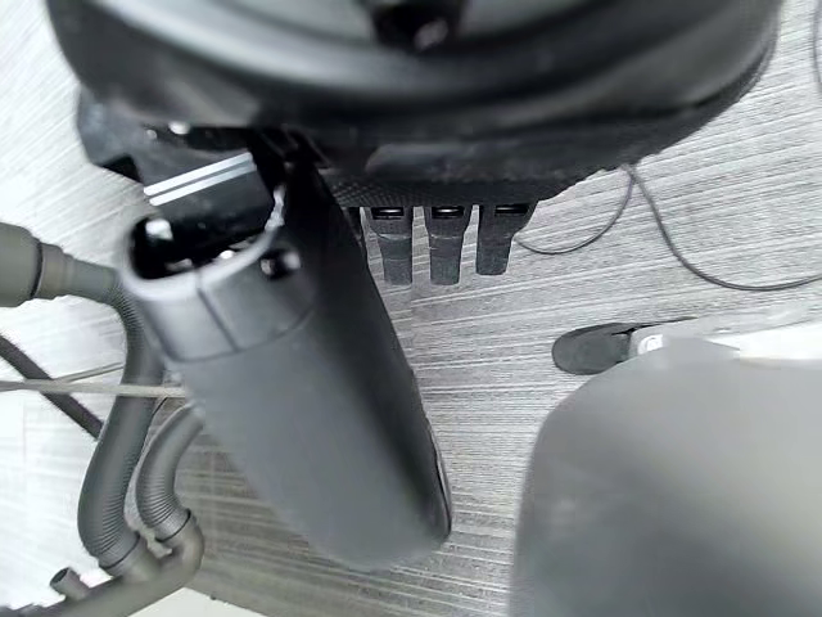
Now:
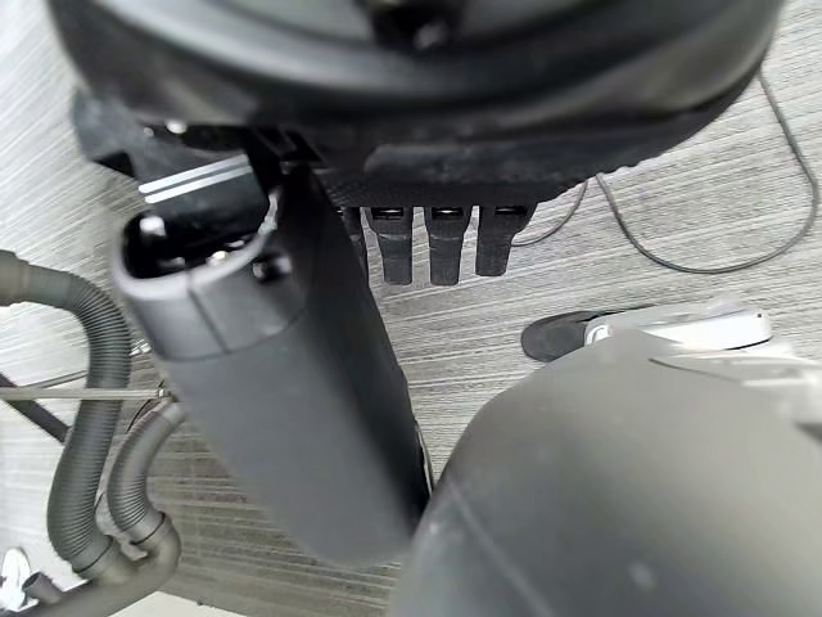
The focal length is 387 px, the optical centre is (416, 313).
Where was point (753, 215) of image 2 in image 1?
[806, 232]
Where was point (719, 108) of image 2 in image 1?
on the gripper
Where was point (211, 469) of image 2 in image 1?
[230, 464]
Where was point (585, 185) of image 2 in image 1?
[627, 194]
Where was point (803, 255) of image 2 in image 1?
out of view
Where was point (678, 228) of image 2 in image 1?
[725, 242]
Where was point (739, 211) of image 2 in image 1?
[791, 227]
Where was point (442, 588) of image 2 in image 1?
out of view
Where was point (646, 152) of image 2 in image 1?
on the gripper
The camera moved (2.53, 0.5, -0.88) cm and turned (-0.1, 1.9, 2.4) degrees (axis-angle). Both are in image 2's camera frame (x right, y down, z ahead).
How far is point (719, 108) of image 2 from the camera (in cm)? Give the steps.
Match in image 1: it moves with the camera, so can't triangulate
Estimated depth: about 5.5 cm
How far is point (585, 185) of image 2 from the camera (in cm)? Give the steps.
Match in image 1: (627, 194)
Lens distortion: small
Corrected for the turn = (627, 194) rotated by (0.1, -1.9, -2.4) degrees = (606, 187)
Shift in x = 606 - 585 = 21 px
Pixels from centre = 606 - 416 = 190 px
Depth = (focal length * move right - pixels from centre * move ahead) / shift = (387 * 2.53 - 190 * (-0.88)) / 21 = (979.11 - (-167.2)) / 21 = 1146.31 / 21 = 54.6 cm
